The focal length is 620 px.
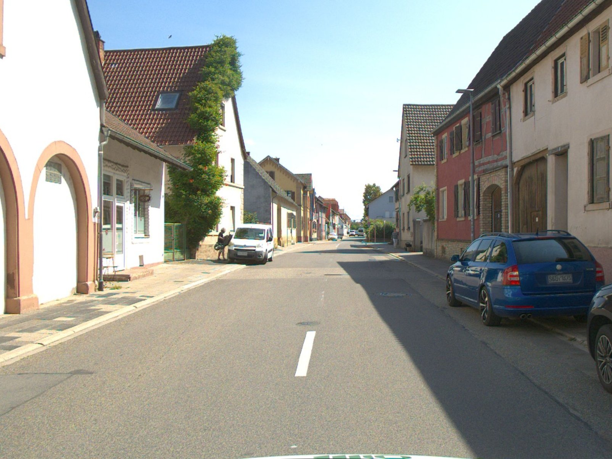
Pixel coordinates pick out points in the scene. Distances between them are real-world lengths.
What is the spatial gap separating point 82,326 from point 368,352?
505cm

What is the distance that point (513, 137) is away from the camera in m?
19.8

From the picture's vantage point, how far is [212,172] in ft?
96.4

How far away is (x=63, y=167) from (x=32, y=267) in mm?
2832

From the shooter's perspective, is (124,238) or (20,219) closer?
(20,219)

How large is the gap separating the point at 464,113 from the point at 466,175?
2457 mm

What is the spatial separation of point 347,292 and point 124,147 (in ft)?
33.2

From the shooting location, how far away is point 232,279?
760 inches

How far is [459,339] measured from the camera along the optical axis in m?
8.51

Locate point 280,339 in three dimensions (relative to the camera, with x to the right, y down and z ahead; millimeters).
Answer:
(-357, 1460, 8645)

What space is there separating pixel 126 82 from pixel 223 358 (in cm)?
2848

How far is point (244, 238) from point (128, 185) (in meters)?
8.16

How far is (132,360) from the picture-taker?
742 cm

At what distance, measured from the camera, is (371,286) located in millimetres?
16244

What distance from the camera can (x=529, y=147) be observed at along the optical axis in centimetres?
1833

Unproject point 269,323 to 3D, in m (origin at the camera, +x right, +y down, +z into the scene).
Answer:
(-0.59, 1.47, 10.16)

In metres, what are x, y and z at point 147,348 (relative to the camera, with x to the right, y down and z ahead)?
(-2.08, 1.49, 8.20)

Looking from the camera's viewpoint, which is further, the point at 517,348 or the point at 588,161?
the point at 588,161

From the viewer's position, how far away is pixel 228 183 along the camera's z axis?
3033cm

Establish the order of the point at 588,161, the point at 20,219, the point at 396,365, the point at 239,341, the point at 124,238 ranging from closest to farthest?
the point at 396,365 < the point at 239,341 < the point at 20,219 < the point at 588,161 < the point at 124,238

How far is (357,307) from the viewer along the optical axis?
11.9 m

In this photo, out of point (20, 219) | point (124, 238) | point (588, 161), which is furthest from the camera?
point (124, 238)
